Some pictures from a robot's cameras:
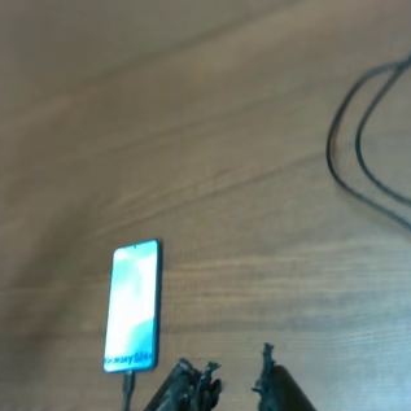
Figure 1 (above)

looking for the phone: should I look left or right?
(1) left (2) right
(1)
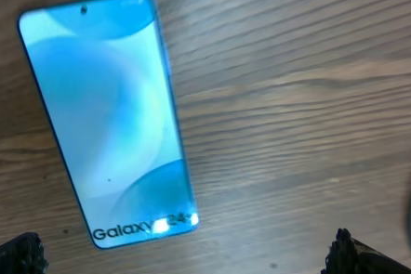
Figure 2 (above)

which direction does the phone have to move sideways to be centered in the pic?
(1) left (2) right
(2)
